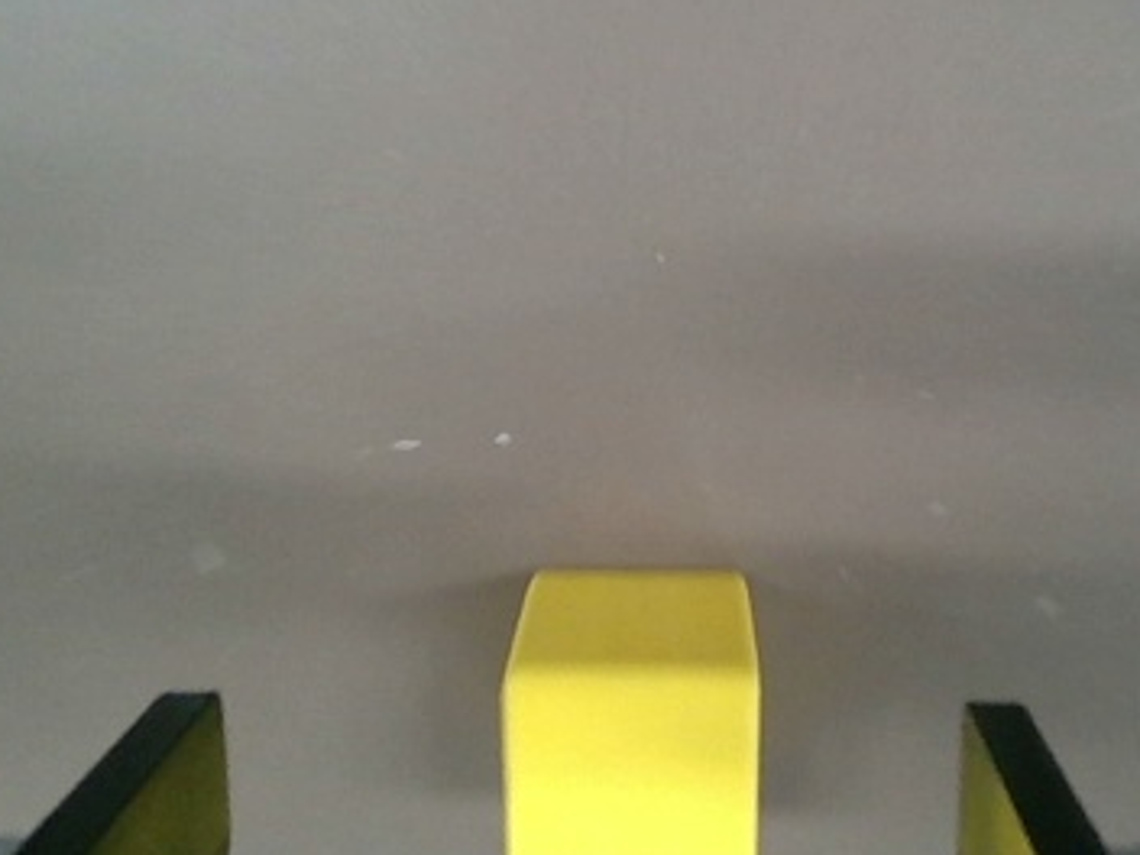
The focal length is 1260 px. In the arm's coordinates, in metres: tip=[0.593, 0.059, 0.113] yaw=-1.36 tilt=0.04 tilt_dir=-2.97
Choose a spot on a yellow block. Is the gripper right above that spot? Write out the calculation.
Yellow block: at (633, 662)
Going straight down, the gripper lands at: (635, 461)
Offset right in the picture ≈ 0.000 m
Offset up in the picture ≈ -0.028 m
Picture right, in the arm's axes = (cos(yaw), sin(yaw)) = (cos(-1.36), sin(-1.36)) = (0.209, -0.978)
Picture up, in the arm's axes = (-sin(yaw), cos(yaw)) = (0.978, 0.209)
Move = offset right × picture right + offset up × picture up = 0.000 × (0.209, -0.978) + (-0.028) × (0.978, 0.209) = (-0.027, -0.006) m
Target = tip + move = (0.593, 0.059) + (-0.027, -0.006) = (0.566, 0.053) m
Distance to move = √((-0.027)² + (-0.006)²) = 0.028 m
Lined up (within 0.02 m)? 0.028 ≥ 0.02, so no
